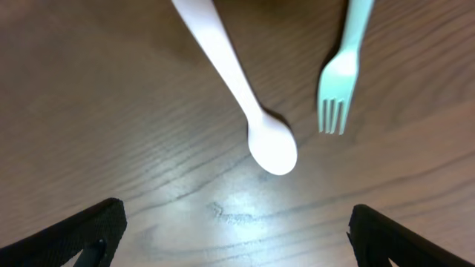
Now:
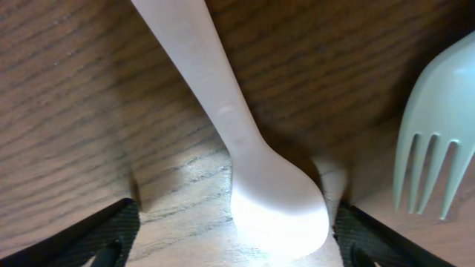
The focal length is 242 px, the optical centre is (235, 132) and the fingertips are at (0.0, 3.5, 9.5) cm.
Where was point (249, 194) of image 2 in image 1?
[258, 135]
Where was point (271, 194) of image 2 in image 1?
[268, 133]
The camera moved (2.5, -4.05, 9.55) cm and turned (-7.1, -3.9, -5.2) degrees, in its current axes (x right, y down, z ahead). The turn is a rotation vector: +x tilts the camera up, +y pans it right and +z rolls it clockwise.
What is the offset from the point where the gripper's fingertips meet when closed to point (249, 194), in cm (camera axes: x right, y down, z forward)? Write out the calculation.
Match in image 1: (258, 135)
Lens distortion: small
Corrected for the turn = (258, 135) rotated by (7.1, 3.9, 5.2) degrees = (276, 108)
Shift in y = 108 − 194 = -86 px
Pixels from centre = 108 − 132 = -24 px
Depth = (focal length × move down − pixels from centre × move ahead) ÷ shift = (242 × (-4.05) − (-24) × 9.55) ÷ (-86) = (-980.1 − (-229.2)) ÷ (-86) = -750.9 ÷ (-86) = 8.7 cm
Right of the camera = (x − centre x) × depth ÷ focal length = (249 − 235) × 8.7 ÷ 242 = 0.5 cm
Down from the camera = (y − centre y) × depth ÷ focal length = (194 − 132) × 8.7 ÷ 242 = 2.2 cm
Offset = (right, down, depth) − fingertips = (0.5, 2.2, 8.7) − (0.0, 3.5, 9.5) = (0.5, -1.3, -0.8) cm
Between the fingers? maybe
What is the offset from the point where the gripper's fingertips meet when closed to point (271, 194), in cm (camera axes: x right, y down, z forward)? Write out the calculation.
Match in image 1: (268, 133)
Lens distortion: small
Corrected for the turn = (268, 133) rotated by (7.1, 3.9, 5.2) degrees = (286, 107)
Shift in y = 107 − 194 = -87 px
Pixels from centre = 107 − 132 = -25 px
Depth = (focal length × move down − pixels from centre × move ahead) ÷ shift = (242 × (-4.05) − (-25) × 9.55) ÷ (-87) = (-980.1 − (-238.75)) ÷ (-87) = -741.35 ÷ (-87) = 8.5 cm
Right of the camera = (x − centre x) × depth ÷ focal length = (271 − 235) × 8.5 ÷ 242 = 1.3 cm
Down from the camera = (y − centre y) × depth ÷ focal length = (194 − 132) × 8.5 ÷ 242 = 2.2 cm
Offset = (right, down, depth) − fingertips = (1.3, 2.2, 8.5) − (0.0, 3.5, 9.5) = (1.3, -1.3, -1.0) cm
Between the fingers? maybe
